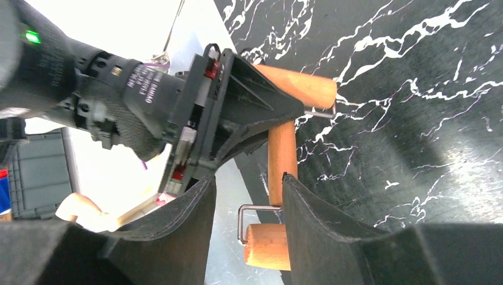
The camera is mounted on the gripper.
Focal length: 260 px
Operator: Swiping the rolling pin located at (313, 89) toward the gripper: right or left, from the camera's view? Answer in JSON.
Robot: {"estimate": "left"}
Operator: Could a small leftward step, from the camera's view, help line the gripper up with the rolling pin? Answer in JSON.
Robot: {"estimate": "no"}
